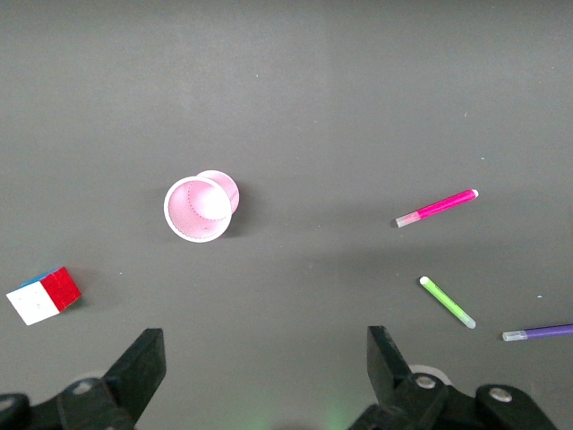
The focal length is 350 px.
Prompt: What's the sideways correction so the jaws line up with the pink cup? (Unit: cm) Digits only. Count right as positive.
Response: -13.1

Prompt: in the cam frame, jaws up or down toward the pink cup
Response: up

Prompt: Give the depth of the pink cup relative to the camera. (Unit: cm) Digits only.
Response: 55.2

